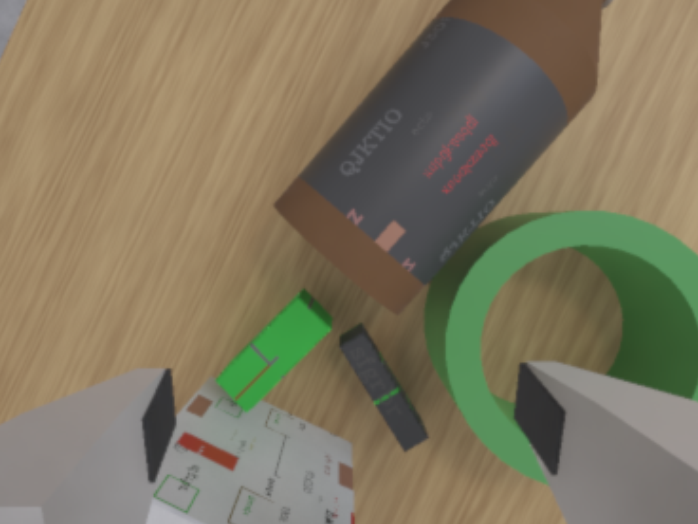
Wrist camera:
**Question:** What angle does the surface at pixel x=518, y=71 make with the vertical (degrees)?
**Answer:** 84°.

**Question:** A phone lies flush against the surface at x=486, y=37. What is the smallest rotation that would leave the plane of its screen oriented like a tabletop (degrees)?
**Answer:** 21°.

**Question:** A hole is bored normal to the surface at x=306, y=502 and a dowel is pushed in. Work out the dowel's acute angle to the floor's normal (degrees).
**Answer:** 90°.

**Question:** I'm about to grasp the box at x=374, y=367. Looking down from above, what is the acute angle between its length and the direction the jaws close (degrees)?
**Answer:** 59°.

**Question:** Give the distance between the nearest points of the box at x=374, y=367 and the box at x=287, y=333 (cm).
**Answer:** 0.8 cm.

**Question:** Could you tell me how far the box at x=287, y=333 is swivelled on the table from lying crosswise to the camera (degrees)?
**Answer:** 45°.

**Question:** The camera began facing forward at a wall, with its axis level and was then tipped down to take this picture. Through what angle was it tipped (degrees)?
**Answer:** 85°.

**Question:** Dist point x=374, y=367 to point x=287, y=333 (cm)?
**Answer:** 4.0 cm.

